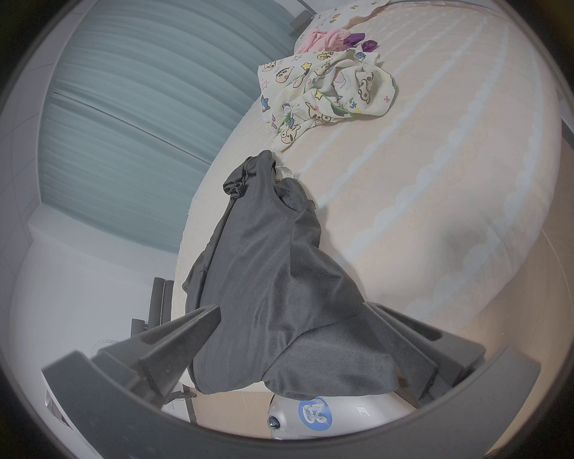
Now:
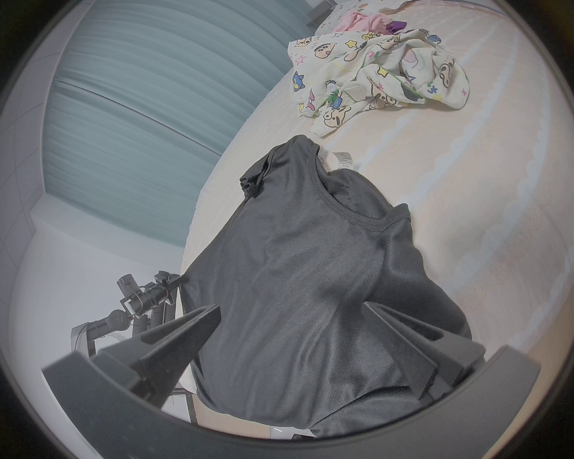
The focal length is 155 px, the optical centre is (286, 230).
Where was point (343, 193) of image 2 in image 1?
[287, 196]
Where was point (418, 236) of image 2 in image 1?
[328, 222]
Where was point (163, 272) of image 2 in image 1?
[159, 278]
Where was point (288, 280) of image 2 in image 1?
[250, 263]
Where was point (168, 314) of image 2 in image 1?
[165, 320]
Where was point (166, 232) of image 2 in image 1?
[160, 239]
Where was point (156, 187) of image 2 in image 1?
[150, 195]
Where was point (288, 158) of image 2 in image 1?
[256, 170]
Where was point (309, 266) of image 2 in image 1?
[263, 250]
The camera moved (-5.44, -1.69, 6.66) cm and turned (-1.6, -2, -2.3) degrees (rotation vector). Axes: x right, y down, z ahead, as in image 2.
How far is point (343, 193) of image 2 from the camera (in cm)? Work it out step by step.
Match in image 1: (287, 196)
Lens distortion: small
Without the rotation = (287, 196) rotated by (1.6, 2, 2.3) degrees = (294, 192)
Disparity in x = 294 - 343 = -49 px
Pixels from centre = 294 - 286 = 8 px
Depth = (focal length * move right - pixels from centre * move ahead) / disparity = (155 * (-5.44) - 8 * 6.66) / (-49) = (-843.2 - 53.28) / (-49) = -896.48 / (-49) = 18.3 cm
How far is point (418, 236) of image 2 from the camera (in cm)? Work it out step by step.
Match in image 1: (328, 222)
Lens distortion: too large to triangulate
Depth by eye: about 10.4 cm
